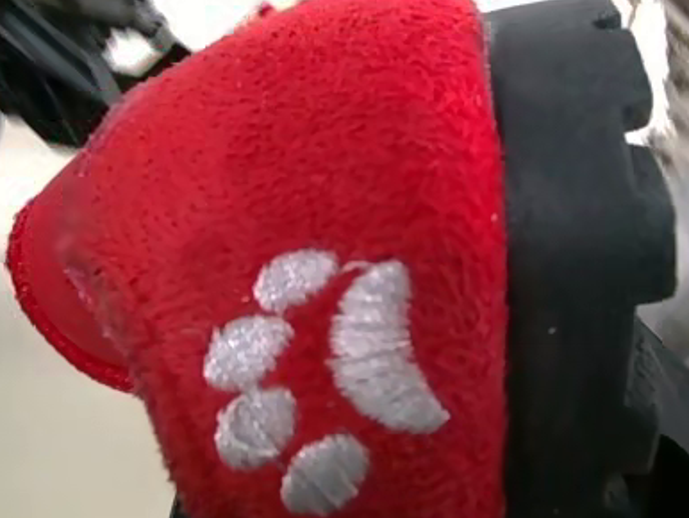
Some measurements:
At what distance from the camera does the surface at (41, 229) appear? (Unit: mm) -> 77 millimeters from the camera.
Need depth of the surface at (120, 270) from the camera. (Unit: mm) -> The surface at (120, 270) sits about 61 millimeters away.
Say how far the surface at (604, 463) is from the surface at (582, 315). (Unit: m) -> My estimate is 0.015 meters.
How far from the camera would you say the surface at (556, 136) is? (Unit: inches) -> That's 2.5 inches.
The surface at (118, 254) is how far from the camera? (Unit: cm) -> Around 6.1 centimeters.
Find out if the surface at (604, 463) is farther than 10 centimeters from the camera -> No
